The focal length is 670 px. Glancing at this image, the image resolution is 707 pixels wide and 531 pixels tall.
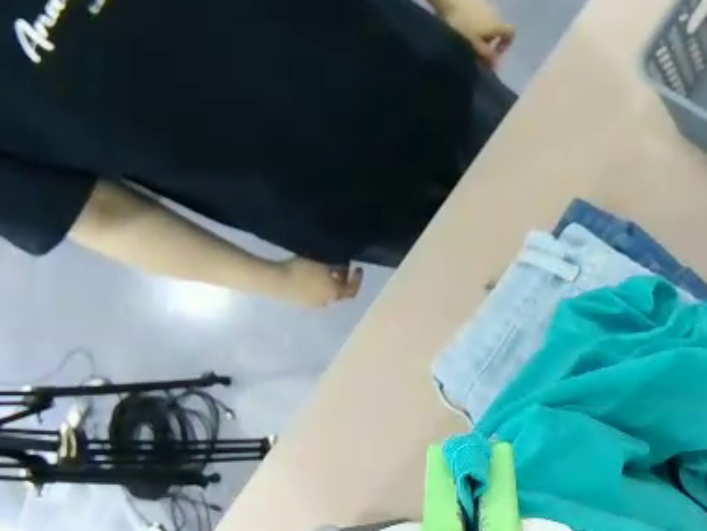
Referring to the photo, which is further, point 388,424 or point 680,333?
point 388,424

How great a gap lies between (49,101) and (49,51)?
0.040 metres

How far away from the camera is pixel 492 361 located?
1.617 feet

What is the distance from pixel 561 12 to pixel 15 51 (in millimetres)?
1452

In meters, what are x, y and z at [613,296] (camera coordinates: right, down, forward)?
(0.146, 0.017, 0.363)

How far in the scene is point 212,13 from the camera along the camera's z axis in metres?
0.518

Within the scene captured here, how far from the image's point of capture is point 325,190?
0.700 meters

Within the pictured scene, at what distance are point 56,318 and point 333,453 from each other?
6.976ft

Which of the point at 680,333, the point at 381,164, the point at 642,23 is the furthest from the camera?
the point at 381,164

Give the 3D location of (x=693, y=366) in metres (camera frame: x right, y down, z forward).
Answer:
(0.135, 0.041, 0.246)

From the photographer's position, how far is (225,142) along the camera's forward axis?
23.44 inches

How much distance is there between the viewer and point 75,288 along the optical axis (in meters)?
2.440

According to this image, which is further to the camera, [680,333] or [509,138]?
[509,138]

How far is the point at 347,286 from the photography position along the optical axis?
85.6 centimetres

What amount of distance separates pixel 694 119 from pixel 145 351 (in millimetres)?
1979

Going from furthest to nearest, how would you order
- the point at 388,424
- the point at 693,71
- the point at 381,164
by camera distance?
the point at 381,164
the point at 388,424
the point at 693,71

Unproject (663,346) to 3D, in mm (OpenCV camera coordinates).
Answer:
(166, 44, 336)

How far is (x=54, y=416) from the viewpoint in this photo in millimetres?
2408

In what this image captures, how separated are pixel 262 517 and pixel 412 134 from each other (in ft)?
1.504

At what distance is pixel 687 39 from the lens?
482mm

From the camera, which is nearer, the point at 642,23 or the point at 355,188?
the point at 642,23

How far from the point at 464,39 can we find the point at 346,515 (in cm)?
54.9

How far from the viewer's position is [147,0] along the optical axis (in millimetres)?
477
